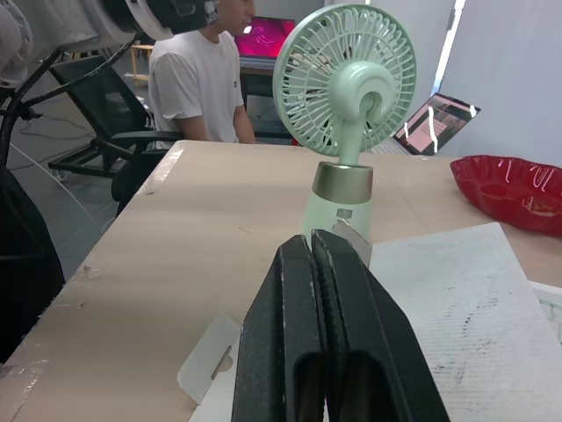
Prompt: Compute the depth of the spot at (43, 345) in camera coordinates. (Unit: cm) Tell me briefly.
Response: The spot at (43, 345) is at a depth of 27.3 centimetres.

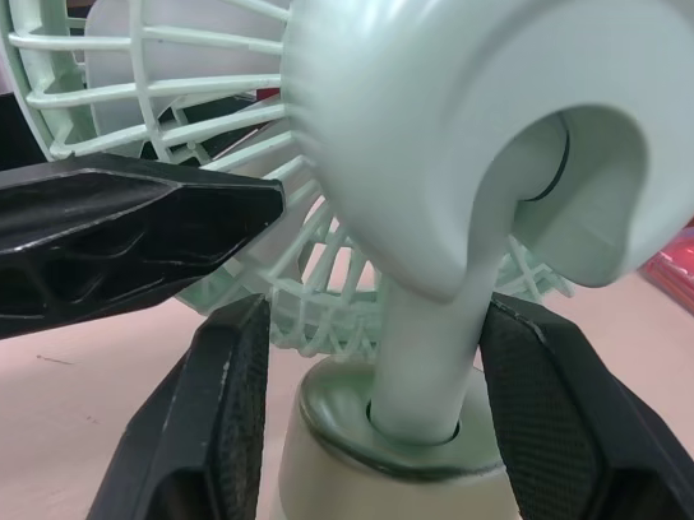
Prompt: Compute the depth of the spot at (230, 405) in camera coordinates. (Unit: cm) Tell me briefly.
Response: The spot at (230, 405) is at a depth of 6.4 centimetres.

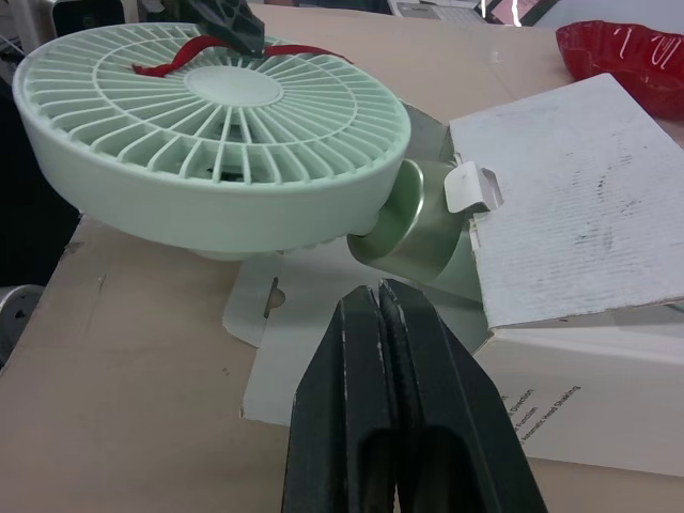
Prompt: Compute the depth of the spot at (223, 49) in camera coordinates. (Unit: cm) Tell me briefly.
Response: The spot at (223, 49) is at a depth of 19.6 centimetres.

